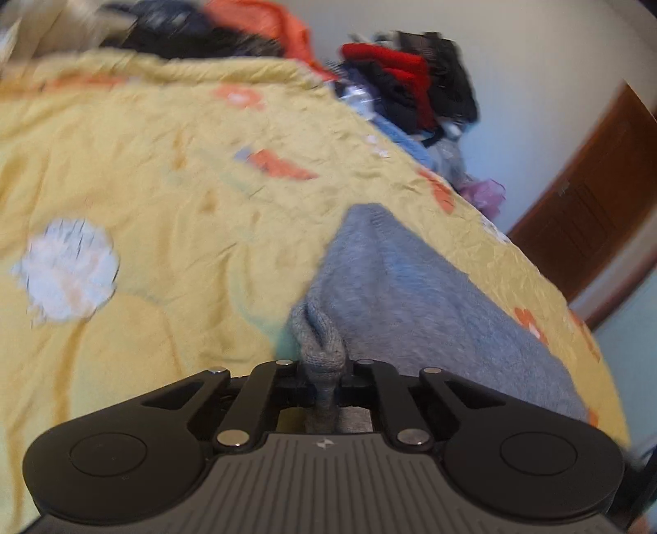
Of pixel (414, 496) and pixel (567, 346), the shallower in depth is pixel (414, 496).
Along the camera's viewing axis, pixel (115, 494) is 3.4 centimetres out.
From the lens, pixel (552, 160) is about 172.5 centimetres away.
